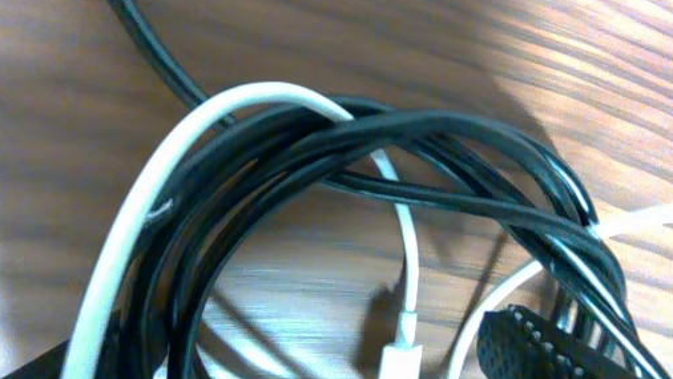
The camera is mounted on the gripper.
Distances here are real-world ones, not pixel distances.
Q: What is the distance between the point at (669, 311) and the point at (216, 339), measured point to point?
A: ~5.8 in
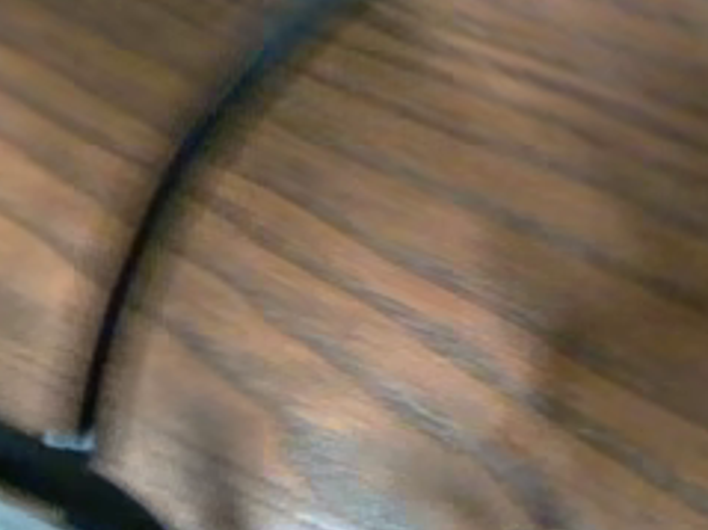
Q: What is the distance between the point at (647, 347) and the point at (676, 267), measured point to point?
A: ~0.6 in
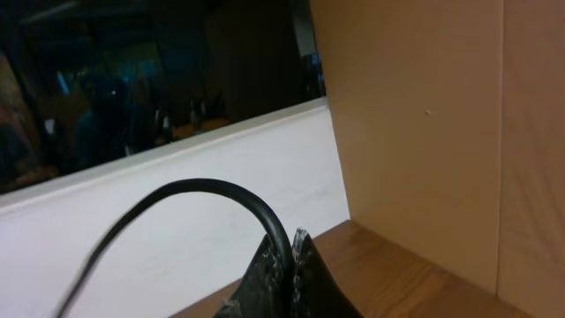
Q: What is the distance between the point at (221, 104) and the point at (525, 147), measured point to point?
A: ~79.6 in
